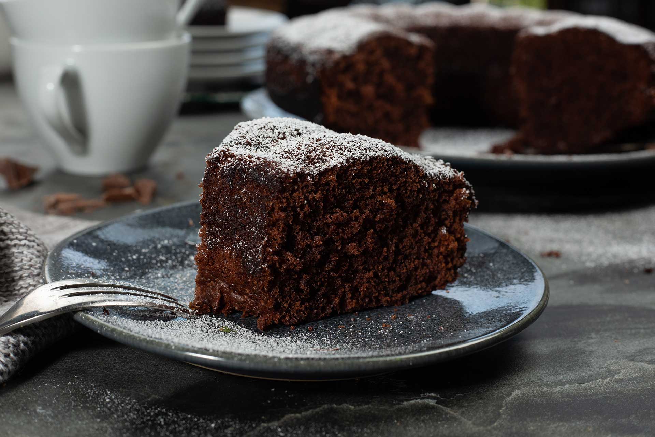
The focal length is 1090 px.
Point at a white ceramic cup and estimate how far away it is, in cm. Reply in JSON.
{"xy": [101, 99], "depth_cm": 59.8}
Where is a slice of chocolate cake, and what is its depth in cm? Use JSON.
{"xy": [323, 223], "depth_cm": 41.8}
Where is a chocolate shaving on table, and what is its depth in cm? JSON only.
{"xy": [70, 203], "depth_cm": 56.1}
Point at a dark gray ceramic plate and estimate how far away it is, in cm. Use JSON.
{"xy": [281, 348], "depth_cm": 37.8}
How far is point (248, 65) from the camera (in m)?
0.78
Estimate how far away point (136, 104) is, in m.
0.61
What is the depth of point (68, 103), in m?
0.60
